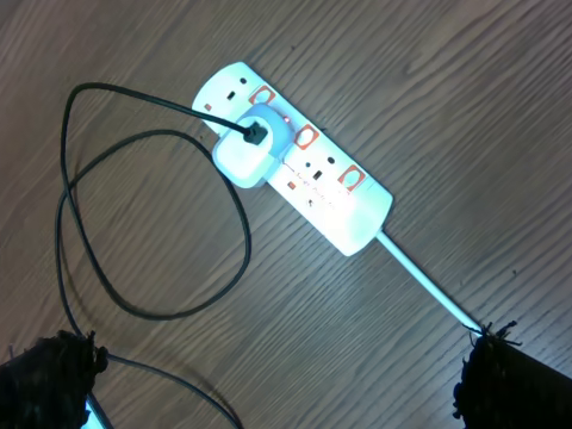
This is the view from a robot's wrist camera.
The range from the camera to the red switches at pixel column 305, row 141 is 34 cm.
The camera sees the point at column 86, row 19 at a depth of 41 cm.
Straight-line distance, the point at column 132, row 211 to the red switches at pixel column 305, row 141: 21 cm.
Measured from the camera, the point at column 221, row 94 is 35 cm away.
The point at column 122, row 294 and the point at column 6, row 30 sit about 33 cm from each other.
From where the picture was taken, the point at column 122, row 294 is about 42 cm away.
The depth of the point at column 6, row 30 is 44 cm.
